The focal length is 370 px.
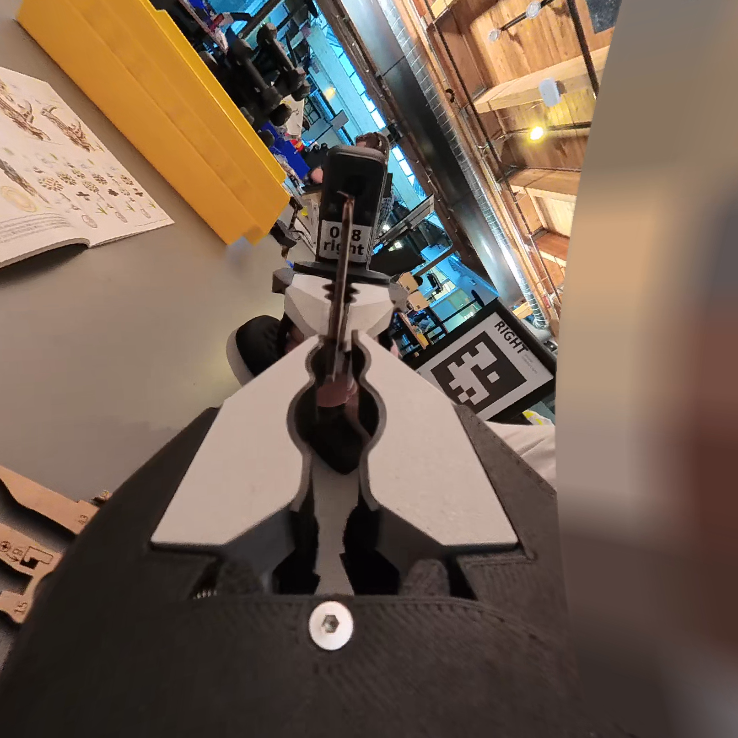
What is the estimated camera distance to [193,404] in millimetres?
228

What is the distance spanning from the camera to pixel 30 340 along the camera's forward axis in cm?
15.5

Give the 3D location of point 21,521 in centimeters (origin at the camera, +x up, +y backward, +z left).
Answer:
(-5.2, -11.5, 11.7)

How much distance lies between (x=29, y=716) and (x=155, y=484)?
1.39 inches

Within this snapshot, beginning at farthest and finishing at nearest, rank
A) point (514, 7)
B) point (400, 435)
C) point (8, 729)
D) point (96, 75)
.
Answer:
point (514, 7) > point (96, 75) > point (400, 435) > point (8, 729)

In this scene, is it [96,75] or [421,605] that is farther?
[96,75]

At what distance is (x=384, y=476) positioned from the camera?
7.7 centimetres

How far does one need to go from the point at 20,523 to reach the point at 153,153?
1.375 feet

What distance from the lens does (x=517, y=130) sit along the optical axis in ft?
16.61

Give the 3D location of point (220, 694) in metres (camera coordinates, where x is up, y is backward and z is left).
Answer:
(-0.039, -0.043, 0.018)

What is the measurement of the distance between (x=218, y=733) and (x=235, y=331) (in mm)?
331

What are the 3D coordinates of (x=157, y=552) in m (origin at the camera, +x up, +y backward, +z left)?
(-0.032, -0.061, 0.037)

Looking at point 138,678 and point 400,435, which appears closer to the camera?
point 138,678

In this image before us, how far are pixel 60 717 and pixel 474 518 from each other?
6.4 cm

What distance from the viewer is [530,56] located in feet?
13.53

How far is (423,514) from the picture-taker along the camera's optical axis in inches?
2.74

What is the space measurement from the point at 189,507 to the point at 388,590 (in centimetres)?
24.1

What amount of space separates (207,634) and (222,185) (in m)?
0.47

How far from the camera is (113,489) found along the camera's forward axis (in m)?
0.15

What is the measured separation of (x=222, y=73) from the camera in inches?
36.53

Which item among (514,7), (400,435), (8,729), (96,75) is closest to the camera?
(8,729)

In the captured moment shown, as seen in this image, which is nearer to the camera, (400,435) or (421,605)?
(421,605)

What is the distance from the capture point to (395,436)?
0.09 meters
